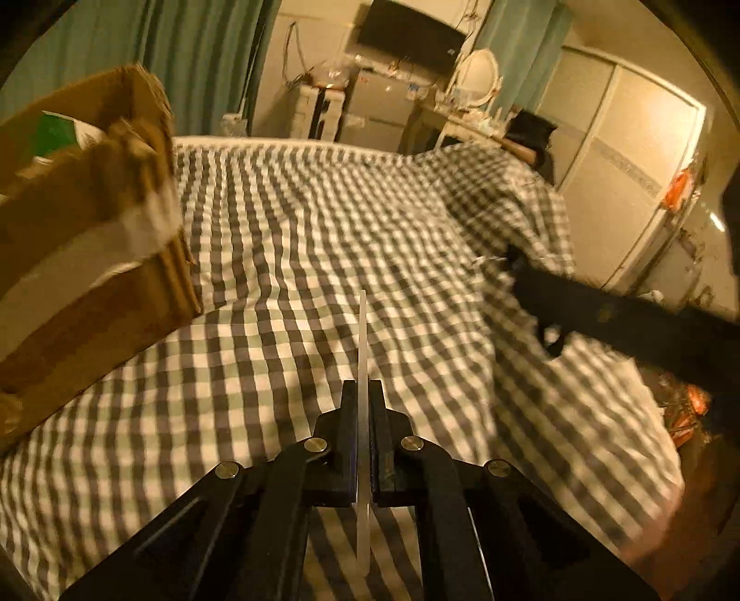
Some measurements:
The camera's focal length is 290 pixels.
Point to the checked bed, then give the depth in cm. Answer: x=287, y=240, 24.1cm
If you measured from the camera, would the point at x=327, y=271 or the point at x=489, y=96 be closer? Reply in plain English. Answer: Looks like the point at x=327, y=271.
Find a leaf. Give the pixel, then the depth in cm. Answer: The camera can't see the leaf from here.
If you measured straight from the point at x=309, y=84 to the point at x=188, y=250 with a ruler, what would you get? Reply in plain English. Answer: It comes to 163.9cm.
